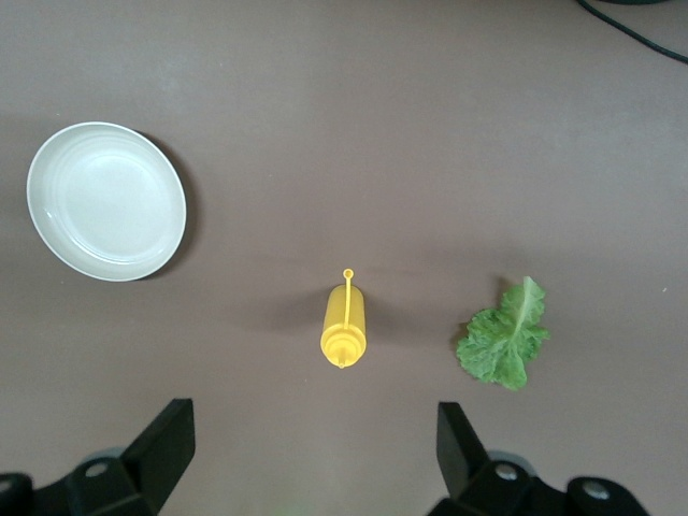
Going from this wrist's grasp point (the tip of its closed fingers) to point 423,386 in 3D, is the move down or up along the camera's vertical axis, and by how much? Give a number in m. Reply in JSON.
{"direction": "down", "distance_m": 0.124}

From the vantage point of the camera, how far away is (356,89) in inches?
19.82

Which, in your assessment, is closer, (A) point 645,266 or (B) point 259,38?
(B) point 259,38

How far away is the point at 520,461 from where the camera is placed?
63.4 centimetres

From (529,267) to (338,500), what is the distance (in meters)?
0.46

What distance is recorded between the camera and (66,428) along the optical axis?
2.057 feet

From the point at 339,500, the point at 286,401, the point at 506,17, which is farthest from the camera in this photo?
the point at 339,500

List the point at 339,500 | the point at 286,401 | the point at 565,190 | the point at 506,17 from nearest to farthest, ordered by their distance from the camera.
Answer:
the point at 506,17 → the point at 565,190 → the point at 286,401 → the point at 339,500

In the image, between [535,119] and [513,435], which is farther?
[513,435]

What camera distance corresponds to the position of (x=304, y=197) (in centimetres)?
53.7

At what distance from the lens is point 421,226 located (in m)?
0.55

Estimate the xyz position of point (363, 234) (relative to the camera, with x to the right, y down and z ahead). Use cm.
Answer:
(2.3, -3.3, 54.9)

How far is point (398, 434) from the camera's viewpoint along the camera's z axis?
24.56 inches

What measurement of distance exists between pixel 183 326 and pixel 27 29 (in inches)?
16.02

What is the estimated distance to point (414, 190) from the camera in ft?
1.75

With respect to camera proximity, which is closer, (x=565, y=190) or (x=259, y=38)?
(x=259, y=38)

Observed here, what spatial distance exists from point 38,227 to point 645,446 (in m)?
0.91

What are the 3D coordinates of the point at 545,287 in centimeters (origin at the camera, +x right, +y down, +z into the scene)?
(27.1, 3.8, 56.4)

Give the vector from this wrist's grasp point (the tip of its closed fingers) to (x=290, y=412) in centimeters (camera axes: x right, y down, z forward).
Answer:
(-7.2, 16.7, 45.2)

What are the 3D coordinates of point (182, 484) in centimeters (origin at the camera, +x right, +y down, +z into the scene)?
(-25.9, 35.4, 65.0)

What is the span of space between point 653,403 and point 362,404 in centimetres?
42.7

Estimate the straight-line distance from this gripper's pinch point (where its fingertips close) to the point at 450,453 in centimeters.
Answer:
5.6

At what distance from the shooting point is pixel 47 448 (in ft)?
2.09

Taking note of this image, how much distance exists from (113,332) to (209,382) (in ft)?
0.50

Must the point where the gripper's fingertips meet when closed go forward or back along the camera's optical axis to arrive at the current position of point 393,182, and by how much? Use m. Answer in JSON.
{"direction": "forward", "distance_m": 0.367}

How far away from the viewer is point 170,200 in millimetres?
531

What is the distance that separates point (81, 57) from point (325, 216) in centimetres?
35.1
